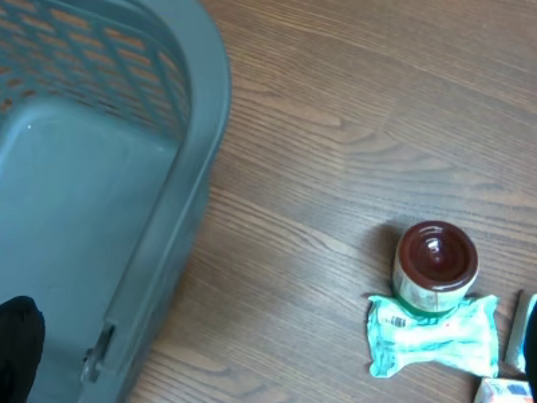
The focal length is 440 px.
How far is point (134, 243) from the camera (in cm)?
43.4
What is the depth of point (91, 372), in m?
0.180
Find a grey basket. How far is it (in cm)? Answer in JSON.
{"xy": [35, 79], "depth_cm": 41.3}
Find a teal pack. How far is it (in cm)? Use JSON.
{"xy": [451, 339], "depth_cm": 40.9}
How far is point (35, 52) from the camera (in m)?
0.332
